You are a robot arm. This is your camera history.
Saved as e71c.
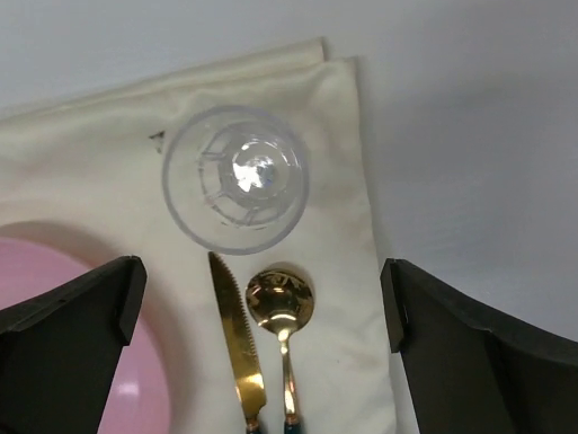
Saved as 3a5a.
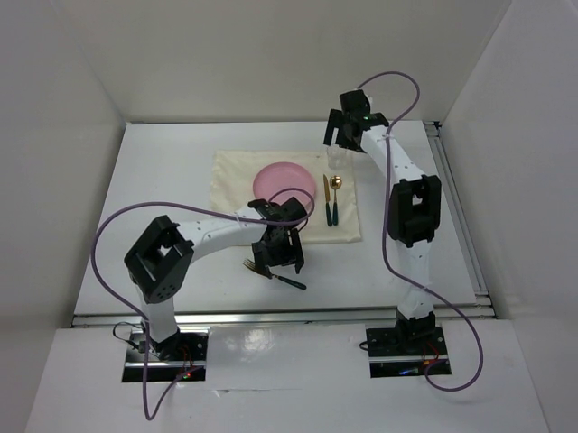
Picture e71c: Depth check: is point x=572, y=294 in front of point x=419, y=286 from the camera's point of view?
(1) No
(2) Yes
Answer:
(1) No
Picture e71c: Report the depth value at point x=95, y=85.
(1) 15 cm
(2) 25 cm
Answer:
(2) 25 cm
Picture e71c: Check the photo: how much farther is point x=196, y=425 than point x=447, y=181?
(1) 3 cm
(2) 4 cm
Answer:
(2) 4 cm
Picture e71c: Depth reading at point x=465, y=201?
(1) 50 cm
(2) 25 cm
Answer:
(2) 25 cm
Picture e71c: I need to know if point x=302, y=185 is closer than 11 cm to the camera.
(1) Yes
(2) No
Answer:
(2) No
